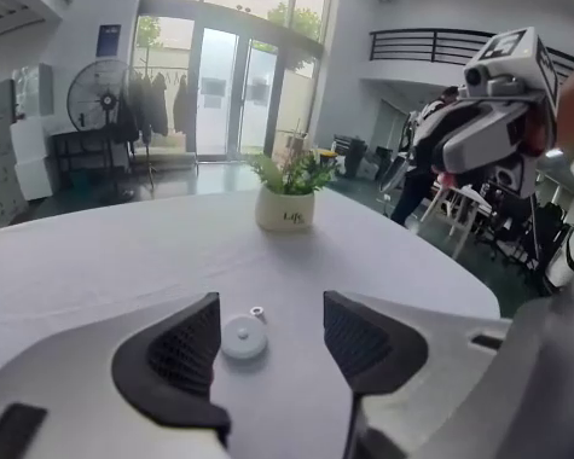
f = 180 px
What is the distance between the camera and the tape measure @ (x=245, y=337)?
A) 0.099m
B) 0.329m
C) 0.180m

C

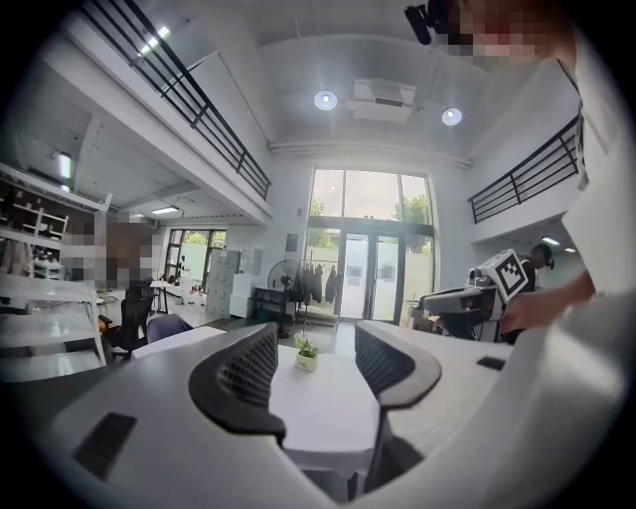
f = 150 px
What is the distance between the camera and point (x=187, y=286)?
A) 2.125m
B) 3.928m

B

